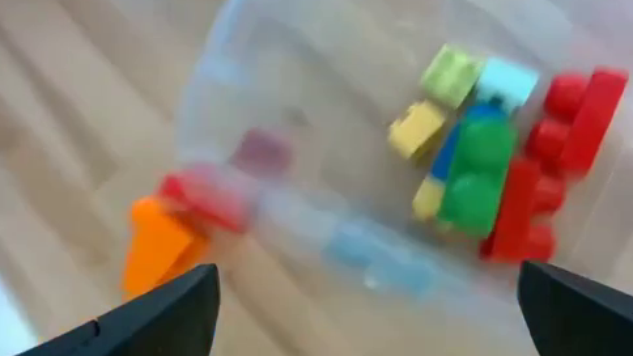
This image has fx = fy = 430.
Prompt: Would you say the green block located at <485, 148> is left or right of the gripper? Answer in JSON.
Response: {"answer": "right"}

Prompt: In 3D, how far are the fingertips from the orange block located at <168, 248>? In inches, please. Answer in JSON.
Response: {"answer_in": 9.2}

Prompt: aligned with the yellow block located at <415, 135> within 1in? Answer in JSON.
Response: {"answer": false}

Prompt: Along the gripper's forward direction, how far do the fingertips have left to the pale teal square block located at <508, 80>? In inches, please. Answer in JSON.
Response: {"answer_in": 7.1}

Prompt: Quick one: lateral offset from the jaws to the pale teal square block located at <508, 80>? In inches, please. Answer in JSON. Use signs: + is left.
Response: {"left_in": -3.7}

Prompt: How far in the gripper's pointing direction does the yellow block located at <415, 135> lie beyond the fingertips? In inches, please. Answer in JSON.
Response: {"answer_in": 7.0}

